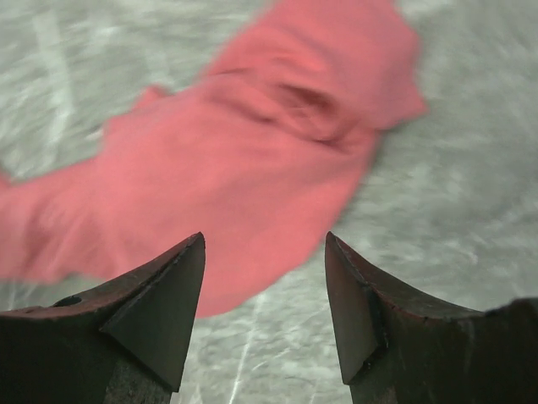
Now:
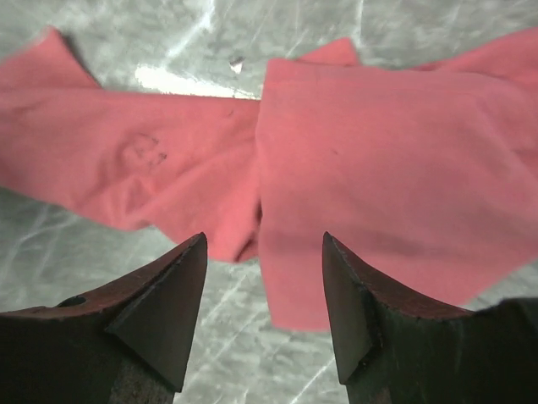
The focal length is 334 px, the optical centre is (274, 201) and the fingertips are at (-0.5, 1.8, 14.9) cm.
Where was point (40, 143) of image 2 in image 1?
out of view
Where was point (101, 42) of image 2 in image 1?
[12, 149]
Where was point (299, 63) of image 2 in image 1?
[127, 113]
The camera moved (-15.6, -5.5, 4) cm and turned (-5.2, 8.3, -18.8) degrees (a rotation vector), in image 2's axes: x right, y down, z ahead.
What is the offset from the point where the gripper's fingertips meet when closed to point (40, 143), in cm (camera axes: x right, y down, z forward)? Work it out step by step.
Match in image 1: out of view, so can't triangulate
Depth by eye ~ 25.8 cm
Right of the camera ~ -18.4 cm
Down from the camera ~ -4.5 cm
From the fingertips = (right, down, depth) - fingertips = (-18.4, -4.5, 25.8) - (-0.5, 1.8, 14.9) = (-17.9, -6.3, 10.9) cm
Between the fingers? no
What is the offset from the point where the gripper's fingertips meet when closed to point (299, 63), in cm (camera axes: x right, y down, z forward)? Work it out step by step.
Match in image 1: (127, 113)
Lens distortion: small
Without the rotation = (127, 113) rotated by (5.2, -8.3, 18.8) degrees = (106, 16)
Parallax in x = 106 - 299 = -193 px
Pixels from centre = 106 - 274 = -168 px
Depth = (focal length * move right - pixels from centre * move ahead) / parallax = (334 * (-15.6) - (-168) * 4) / (-193) = (-5210.4 - (-672)) / (-193) = -4538.4 / (-193) = 23.5 cm
Right of the camera = (x - centre x) * depth / focal length = (299 - 274) * 23.5 / 334 = 1.8 cm
Down from the camera = (y - centre y) * depth / focal length = (63 - 201) * 23.5 / 334 = -9.7 cm
From the fingertips = (right, down, depth) - fingertips = (1.8, -9.7, 23.5) - (-0.5, 1.8, 14.9) = (2.3, -11.5, 8.6) cm
Between the fingers? no
